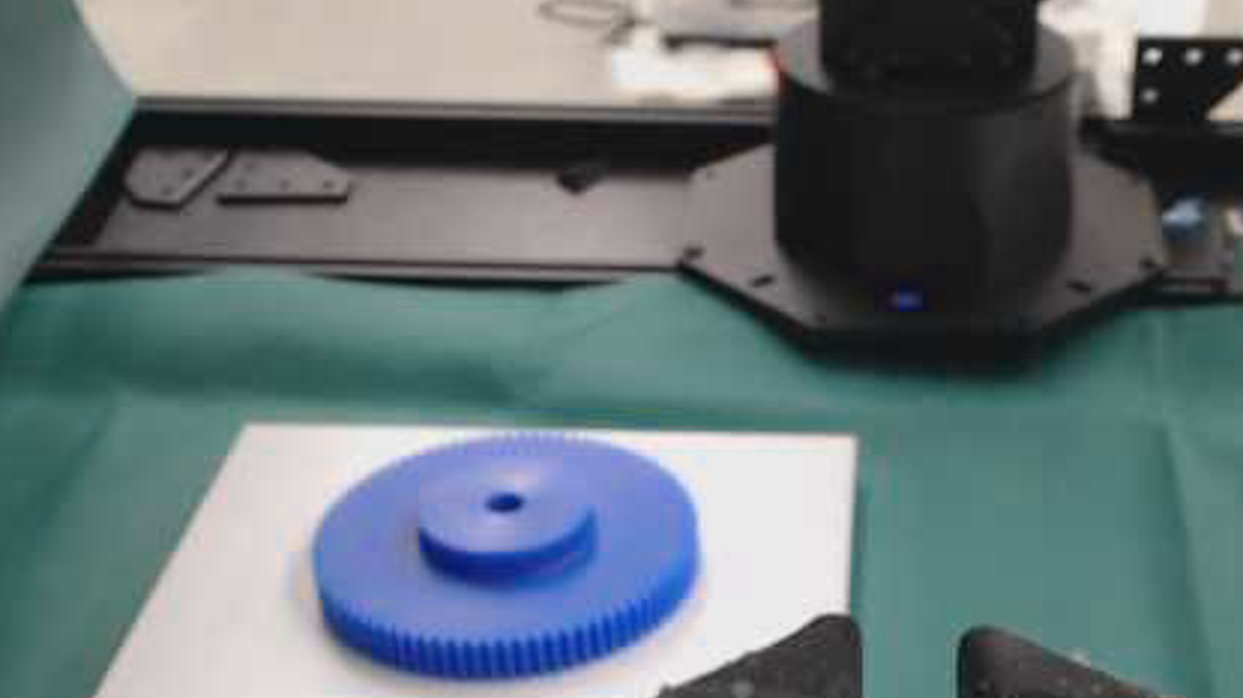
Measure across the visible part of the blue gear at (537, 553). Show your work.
Physical size ≈ 11.1 cm
Endpoints: (319, 581), (697, 533)
Size in pixels = √((697 - 319)² + (581 - 533)²) = 381 px
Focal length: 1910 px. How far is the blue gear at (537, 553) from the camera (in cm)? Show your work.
Depth = focal length × physical size / size in pixels = 1910 × 11.1 / 381 = 55.6 cm
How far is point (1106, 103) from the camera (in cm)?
89.9
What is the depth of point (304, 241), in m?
0.780
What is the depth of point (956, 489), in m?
0.625
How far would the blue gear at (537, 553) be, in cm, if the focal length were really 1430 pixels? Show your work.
Depth = focal length × physical size / size in pixels = 1430 × 11.1 / 381 = 41.7 cm
